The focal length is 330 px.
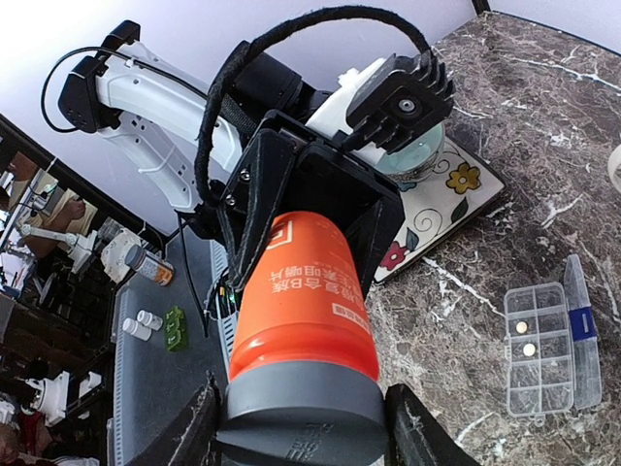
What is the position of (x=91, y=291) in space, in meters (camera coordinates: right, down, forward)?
(-2.198, 0.607, 2.976)

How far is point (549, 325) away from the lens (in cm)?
25.8

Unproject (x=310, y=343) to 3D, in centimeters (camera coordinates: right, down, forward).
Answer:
(0.3, 3.1, 9.1)

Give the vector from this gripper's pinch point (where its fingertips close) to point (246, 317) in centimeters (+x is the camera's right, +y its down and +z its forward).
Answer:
(-1.9, -2.3, 1.6)

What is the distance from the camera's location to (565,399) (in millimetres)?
214

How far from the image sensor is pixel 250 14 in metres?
0.54

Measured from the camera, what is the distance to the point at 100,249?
3.761 feet

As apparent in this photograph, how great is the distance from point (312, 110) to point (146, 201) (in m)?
0.62

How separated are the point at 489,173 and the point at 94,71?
0.46 m

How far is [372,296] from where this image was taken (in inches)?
15.98

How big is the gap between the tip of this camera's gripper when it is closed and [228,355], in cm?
43.3

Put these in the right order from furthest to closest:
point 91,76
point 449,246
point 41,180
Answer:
point 41,180 → point 449,246 → point 91,76

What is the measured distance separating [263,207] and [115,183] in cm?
68.5

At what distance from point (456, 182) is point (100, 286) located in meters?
3.43

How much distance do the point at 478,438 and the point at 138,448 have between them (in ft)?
1.91

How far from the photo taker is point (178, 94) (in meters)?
0.28

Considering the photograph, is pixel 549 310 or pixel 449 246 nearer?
pixel 549 310

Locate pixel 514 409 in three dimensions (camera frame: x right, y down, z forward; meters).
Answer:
(0.202, 0.166, 0.240)

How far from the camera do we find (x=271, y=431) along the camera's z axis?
76 millimetres

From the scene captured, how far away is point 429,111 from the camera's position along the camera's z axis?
13.8 cm

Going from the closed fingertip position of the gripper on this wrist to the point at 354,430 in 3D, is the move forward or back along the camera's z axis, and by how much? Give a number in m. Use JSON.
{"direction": "back", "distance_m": 0.018}

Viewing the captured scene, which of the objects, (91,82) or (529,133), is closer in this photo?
(91,82)

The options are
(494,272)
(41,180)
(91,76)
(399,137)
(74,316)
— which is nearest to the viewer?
(399,137)

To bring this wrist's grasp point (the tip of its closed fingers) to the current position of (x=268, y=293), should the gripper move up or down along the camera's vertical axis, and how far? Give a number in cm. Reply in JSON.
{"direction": "up", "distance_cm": 3.1}

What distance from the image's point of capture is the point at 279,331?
95mm

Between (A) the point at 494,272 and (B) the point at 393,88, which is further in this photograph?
(A) the point at 494,272

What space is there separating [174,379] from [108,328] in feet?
1.32
